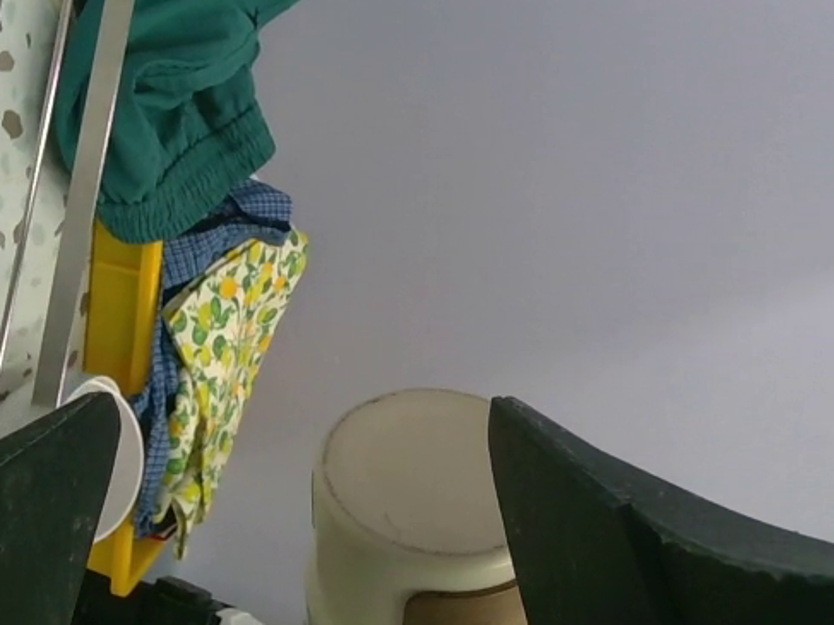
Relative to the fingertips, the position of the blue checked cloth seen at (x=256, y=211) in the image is higher.
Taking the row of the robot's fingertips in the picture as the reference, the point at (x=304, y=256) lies above it.
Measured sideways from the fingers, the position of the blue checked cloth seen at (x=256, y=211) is 59 mm to the left.
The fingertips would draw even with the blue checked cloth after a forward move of 346 mm.
